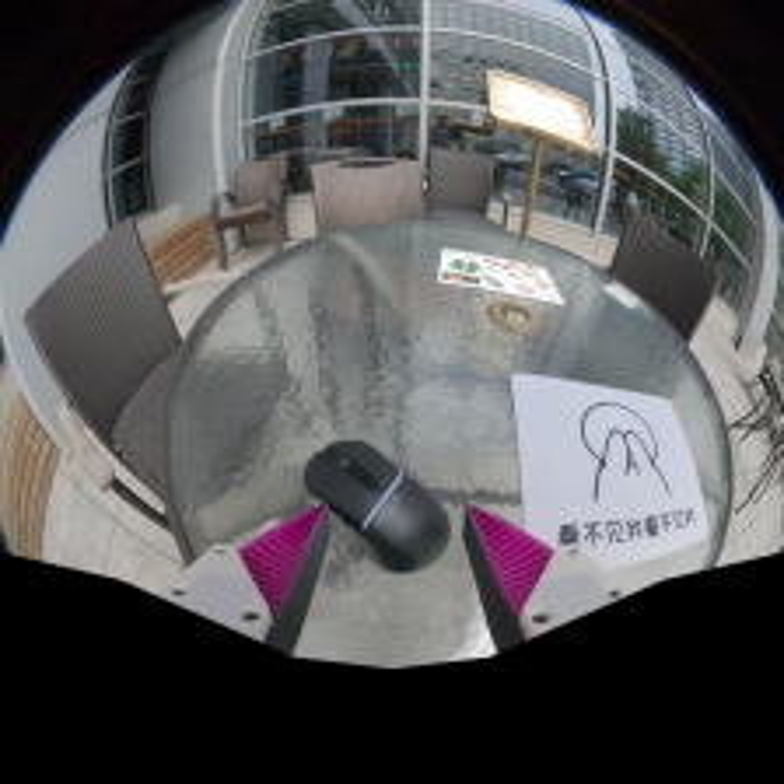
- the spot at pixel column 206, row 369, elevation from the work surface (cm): 0.0
